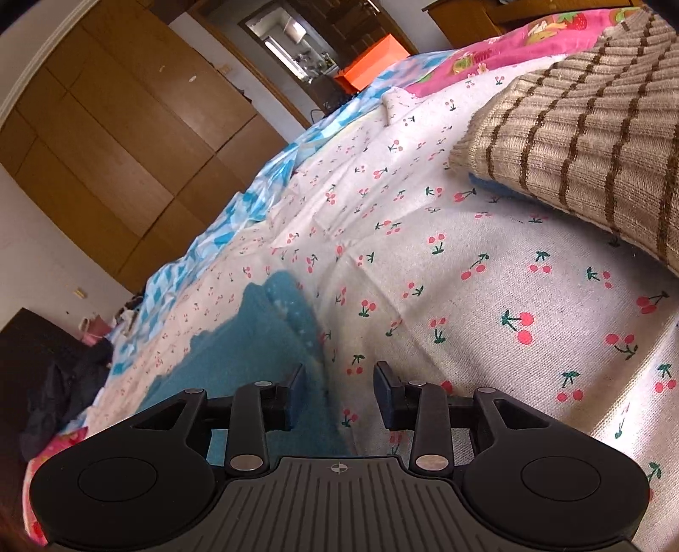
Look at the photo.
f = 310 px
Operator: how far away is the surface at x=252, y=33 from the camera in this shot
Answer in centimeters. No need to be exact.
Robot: About 284 cm.
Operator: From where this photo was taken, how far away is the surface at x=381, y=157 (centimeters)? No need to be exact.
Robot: Somewhere near 33 cm.
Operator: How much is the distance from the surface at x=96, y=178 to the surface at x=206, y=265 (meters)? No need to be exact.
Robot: roughly 1.99 m
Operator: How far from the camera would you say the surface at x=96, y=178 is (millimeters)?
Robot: Around 1682 mm.
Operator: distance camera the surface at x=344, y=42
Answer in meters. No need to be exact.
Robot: That's 2.19 m.
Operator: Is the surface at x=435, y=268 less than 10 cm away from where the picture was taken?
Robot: no
